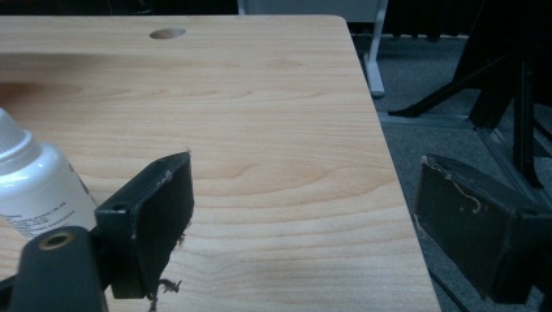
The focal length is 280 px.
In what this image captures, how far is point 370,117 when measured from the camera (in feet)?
0.736

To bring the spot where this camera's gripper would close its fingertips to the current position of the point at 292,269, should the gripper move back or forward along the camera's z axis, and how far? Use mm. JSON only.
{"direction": "forward", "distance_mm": 20}

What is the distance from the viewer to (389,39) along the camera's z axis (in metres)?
1.708

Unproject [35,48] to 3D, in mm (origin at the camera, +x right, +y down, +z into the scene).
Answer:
(-302, -135, 354)

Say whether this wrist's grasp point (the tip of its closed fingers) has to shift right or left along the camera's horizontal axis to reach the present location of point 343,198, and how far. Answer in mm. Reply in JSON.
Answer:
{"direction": "right", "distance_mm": 30}

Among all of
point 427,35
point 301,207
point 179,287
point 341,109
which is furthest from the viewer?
point 427,35

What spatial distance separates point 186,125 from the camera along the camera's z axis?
8.78 inches

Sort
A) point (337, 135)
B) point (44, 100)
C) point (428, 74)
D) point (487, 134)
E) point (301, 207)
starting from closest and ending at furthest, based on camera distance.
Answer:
point (301, 207), point (337, 135), point (44, 100), point (487, 134), point (428, 74)

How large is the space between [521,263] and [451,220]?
1.7cm

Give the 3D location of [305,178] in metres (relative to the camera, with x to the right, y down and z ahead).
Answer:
(0.018, 0.014, 0.176)

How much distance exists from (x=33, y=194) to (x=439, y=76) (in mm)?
1565

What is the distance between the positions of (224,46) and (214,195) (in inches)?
9.61

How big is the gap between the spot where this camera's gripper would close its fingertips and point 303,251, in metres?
0.049

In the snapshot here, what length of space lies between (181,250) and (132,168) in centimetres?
7.8

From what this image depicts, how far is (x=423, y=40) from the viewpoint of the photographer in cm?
168.2

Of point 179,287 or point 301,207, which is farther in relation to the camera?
point 301,207

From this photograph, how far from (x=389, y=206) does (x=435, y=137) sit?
3.172 feet

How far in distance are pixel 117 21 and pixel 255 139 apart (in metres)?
0.381

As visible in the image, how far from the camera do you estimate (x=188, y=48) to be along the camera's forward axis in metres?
0.346

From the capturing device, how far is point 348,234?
0.146 m

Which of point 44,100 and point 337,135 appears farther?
point 44,100

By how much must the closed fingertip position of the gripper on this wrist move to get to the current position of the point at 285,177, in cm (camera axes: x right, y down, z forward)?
(-0.2, 0.7, 6.5)

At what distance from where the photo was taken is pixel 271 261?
135mm

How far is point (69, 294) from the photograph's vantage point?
0.150 ft

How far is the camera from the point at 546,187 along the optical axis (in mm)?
786

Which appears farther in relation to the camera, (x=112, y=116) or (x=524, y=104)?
(x=524, y=104)

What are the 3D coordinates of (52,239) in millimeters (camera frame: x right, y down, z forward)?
(-48, 18, 60)
